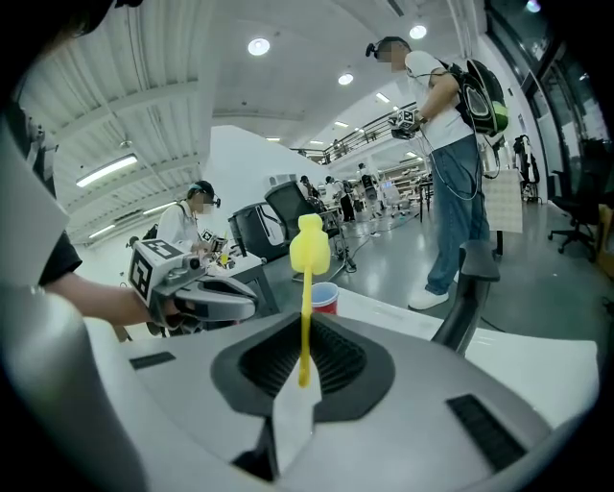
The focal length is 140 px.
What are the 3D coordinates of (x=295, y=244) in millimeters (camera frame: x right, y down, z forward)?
(-10, 2, 130)

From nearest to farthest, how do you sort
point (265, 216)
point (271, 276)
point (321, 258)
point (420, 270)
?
point (321, 258) → point (420, 270) → point (271, 276) → point (265, 216)

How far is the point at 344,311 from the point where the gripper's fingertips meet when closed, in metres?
0.290

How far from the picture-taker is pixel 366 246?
83.37 inches

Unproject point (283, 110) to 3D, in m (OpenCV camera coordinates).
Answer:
(-0.998, -5.696, 4.964)

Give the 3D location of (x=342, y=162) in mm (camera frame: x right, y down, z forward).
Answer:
(1588, -3574, 5932)

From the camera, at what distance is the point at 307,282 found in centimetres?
12.0

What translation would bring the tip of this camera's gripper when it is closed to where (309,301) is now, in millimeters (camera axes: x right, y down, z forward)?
(9, -5, 7)

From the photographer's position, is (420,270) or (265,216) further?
(265,216)

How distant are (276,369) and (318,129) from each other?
26.037 feet

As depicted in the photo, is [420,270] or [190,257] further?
[420,270]

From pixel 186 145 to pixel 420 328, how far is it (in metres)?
3.656

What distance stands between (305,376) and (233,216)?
2.838 meters

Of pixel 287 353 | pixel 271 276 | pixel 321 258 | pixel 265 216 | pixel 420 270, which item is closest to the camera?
pixel 287 353

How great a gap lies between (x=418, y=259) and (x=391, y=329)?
1.491m

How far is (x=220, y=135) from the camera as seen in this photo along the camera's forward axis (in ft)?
8.640

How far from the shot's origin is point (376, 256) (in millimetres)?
1715

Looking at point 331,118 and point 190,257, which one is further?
point 331,118

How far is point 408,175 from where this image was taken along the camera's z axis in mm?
4310

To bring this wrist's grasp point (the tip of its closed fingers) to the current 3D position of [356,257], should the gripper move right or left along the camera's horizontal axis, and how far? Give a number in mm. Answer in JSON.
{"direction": "right", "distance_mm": 663}

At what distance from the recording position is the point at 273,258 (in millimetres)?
2612

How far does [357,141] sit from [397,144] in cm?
193.2

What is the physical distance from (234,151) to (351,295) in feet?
12.647

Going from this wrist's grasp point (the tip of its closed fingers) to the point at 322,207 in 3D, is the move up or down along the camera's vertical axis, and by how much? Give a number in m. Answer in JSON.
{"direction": "up", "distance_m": 0.424}

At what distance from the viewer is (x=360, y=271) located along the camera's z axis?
148.7cm

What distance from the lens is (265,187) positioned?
3507mm

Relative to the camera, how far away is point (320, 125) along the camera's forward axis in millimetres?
5649
